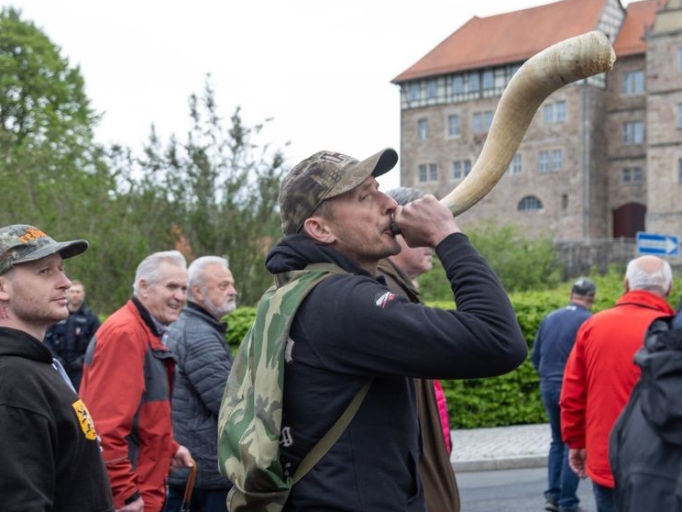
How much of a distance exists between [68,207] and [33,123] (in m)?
20.8

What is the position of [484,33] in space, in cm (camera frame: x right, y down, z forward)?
(1038, -1607, 6691)

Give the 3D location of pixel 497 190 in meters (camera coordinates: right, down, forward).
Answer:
(10.56, -4.43, 62.44)

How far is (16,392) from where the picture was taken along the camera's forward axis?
10.8 feet

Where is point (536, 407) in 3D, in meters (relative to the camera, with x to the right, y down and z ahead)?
(3.07, 2.38, 14.45)

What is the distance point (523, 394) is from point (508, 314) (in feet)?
39.5

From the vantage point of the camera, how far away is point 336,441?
9.30 feet

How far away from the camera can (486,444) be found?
12574 mm

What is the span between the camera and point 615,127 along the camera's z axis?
192ft

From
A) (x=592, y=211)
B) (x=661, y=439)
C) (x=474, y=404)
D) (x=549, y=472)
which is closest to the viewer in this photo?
(x=661, y=439)

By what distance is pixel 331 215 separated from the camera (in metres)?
3.14

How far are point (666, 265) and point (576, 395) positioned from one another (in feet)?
3.53

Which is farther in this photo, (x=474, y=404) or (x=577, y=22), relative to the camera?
(x=577, y=22)

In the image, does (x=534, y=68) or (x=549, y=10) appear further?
(x=549, y=10)

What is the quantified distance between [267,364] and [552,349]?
674cm

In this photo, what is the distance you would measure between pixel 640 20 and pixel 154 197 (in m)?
52.8

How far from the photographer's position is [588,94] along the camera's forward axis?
57.2 metres

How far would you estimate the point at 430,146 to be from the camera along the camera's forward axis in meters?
64.3

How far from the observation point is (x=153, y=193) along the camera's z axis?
17.1m

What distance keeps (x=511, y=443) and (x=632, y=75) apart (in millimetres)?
50112

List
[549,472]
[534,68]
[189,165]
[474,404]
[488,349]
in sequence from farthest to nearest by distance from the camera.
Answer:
[189,165]
[474,404]
[549,472]
[534,68]
[488,349]

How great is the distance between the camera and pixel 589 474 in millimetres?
5980

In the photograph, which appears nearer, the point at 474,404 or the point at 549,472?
the point at 549,472
